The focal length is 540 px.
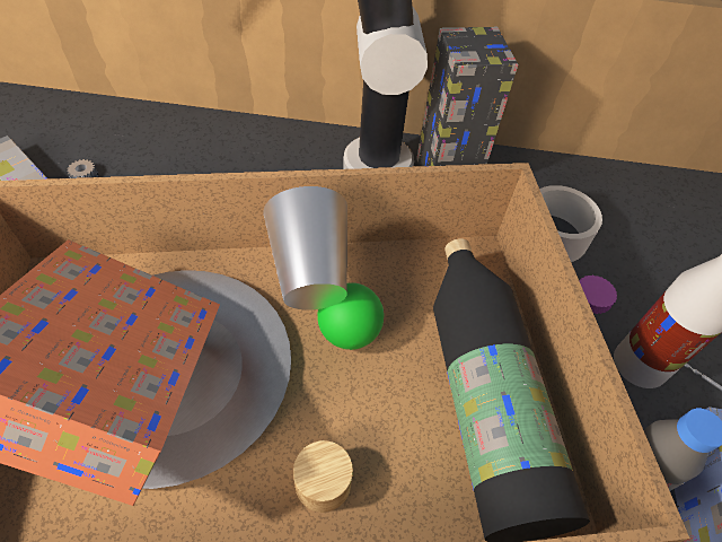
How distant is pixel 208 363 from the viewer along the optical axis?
0.579m

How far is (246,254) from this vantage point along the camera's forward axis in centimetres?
67.5

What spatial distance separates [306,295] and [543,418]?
24.3 centimetres

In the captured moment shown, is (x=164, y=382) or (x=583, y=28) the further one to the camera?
(x=583, y=28)

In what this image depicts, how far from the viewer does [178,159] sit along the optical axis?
0.775 metres

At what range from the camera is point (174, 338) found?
48.6cm

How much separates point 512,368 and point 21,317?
16.20 inches

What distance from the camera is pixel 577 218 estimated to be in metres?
0.727

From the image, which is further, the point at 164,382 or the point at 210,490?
the point at 210,490

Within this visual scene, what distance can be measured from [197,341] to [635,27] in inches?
24.92

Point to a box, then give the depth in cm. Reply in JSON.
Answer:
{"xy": [94, 369], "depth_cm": 40.7}

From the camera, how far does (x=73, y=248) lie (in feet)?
1.721

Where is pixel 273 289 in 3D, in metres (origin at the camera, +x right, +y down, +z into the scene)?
(-0.104, 0.022, 0.645)

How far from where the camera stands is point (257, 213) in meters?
0.635

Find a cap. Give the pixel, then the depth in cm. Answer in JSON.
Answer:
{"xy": [598, 293], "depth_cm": 65.4}

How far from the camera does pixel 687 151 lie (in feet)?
2.627

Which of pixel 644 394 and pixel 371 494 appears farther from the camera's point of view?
pixel 644 394

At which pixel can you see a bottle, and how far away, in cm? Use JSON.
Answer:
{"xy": [503, 408], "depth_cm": 47.9}

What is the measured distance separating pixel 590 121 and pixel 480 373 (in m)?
0.470

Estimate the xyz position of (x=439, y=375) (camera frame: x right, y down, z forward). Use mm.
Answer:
(85, 113, 589)

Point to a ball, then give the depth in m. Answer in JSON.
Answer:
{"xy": [352, 318], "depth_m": 0.551}
